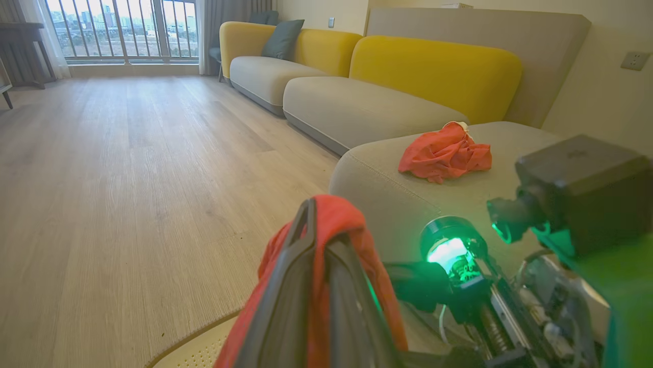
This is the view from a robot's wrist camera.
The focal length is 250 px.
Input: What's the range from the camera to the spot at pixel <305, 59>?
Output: 258.6 centimeters
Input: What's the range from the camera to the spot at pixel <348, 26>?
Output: 261.0 centimeters
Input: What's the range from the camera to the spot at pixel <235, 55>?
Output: 288.6 centimeters
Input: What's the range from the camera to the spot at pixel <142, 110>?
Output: 198.1 centimeters
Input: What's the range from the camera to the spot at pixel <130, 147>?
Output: 138.9 centimeters
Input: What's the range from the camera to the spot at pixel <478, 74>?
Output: 144.1 centimeters
